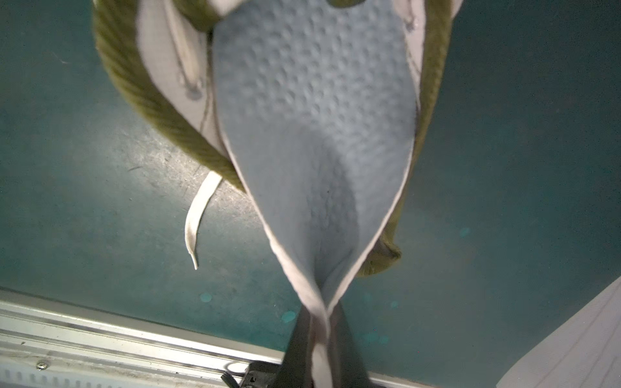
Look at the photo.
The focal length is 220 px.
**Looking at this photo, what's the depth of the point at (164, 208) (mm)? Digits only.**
181

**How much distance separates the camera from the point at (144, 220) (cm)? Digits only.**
18.5

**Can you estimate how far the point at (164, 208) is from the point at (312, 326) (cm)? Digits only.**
16.6

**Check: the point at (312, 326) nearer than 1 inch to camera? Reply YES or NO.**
NO

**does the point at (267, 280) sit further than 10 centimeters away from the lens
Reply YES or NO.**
YES

